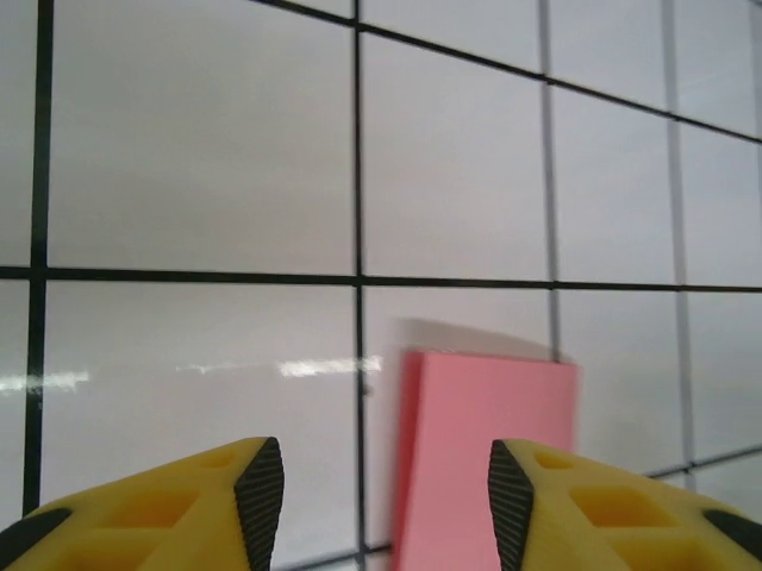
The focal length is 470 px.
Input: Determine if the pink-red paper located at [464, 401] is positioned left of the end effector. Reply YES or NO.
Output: NO
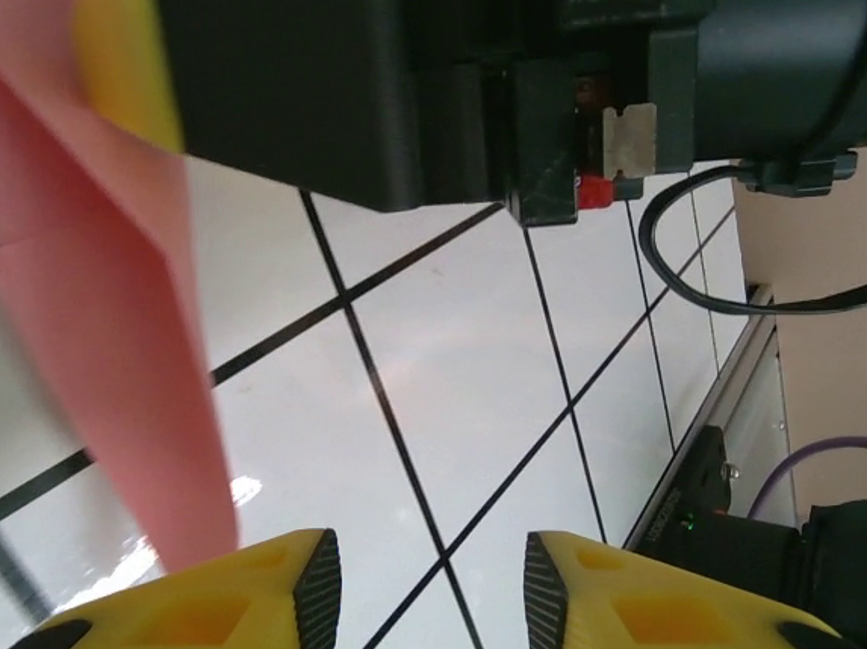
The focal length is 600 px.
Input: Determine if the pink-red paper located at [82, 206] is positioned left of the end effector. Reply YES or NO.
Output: YES
